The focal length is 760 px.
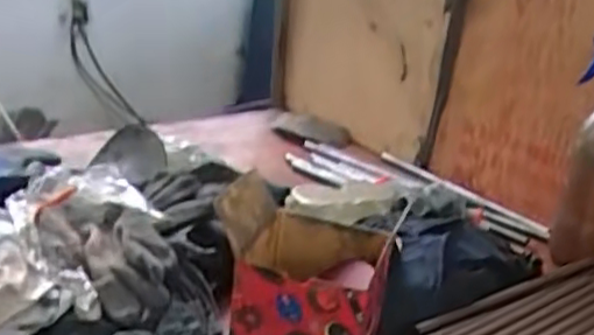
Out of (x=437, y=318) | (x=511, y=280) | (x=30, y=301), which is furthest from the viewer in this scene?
(x=511, y=280)

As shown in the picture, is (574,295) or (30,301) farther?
(574,295)

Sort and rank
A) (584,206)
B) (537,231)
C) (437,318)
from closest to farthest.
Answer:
(437,318) → (584,206) → (537,231)

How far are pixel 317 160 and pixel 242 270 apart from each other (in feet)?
1.937

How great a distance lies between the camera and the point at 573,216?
102.7 centimetres

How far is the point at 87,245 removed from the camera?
776 mm

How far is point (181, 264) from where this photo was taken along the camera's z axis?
755 mm

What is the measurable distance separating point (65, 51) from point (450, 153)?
1.132 meters

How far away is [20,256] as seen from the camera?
0.733 meters

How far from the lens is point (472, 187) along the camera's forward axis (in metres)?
1.203

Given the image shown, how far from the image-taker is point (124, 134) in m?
0.924

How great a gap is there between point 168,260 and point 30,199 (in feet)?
0.587

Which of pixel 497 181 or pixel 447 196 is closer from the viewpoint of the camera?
pixel 447 196

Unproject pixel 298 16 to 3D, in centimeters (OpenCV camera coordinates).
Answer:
(0.4, -31.7, 160.4)

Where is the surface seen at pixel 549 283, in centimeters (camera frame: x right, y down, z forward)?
(31.0, 14.2, 92.4)

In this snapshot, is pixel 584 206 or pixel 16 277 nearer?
pixel 16 277

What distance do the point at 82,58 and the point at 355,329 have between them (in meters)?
1.445

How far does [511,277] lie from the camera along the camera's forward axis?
920 millimetres

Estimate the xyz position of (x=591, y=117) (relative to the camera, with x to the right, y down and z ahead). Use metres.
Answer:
(0.388, -0.066, 0.991)

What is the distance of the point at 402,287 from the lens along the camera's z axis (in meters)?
0.844

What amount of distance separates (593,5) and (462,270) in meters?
0.445

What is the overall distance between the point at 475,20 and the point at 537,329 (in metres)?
0.560

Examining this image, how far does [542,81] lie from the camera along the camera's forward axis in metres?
1.125
